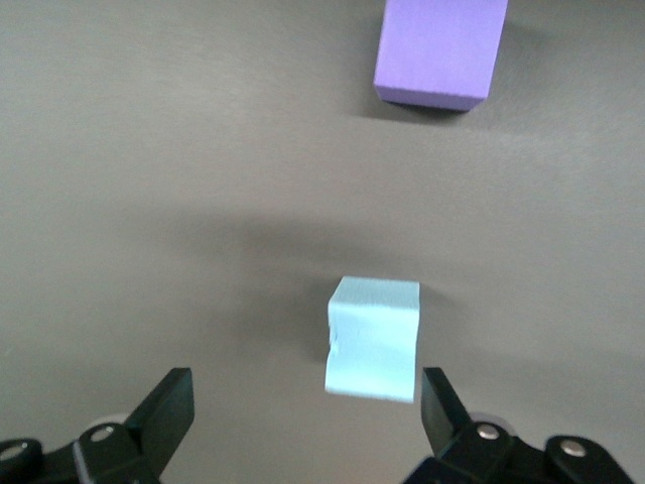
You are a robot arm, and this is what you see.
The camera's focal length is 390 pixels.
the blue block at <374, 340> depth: 24 centimetres
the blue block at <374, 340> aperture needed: 5 centimetres
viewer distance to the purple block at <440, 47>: 21 centimetres
